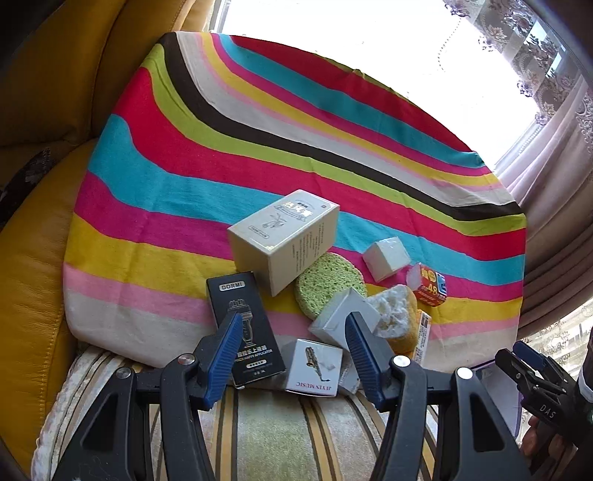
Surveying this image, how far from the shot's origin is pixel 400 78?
1.381ft

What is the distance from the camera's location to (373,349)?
0.08m

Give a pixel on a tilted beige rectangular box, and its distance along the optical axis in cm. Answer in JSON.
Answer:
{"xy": [285, 236], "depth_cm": 17.3}

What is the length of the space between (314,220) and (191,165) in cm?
18.6

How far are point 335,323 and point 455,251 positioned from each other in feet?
1.19

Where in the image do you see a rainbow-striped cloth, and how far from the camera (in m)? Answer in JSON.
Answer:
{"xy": [185, 207], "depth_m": 0.230}

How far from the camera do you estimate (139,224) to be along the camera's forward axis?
0.20m

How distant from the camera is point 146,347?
0.15 meters

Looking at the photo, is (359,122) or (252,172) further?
(359,122)

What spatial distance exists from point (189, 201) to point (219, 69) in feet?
0.97

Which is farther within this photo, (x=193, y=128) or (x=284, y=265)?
(x=193, y=128)

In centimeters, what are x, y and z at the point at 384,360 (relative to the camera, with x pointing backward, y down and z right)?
(-7.7, 4.0, 3.6)

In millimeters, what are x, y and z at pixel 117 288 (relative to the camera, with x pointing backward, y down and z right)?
(-163, 30, -161)

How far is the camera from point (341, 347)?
0.544 ft

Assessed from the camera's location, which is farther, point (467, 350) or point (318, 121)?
point (318, 121)

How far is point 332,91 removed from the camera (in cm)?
43.2

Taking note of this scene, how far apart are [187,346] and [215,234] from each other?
0.12 meters

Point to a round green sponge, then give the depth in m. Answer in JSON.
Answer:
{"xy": [326, 286], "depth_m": 0.220}

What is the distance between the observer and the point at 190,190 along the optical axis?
0.24 metres

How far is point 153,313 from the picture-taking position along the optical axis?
0.17 meters
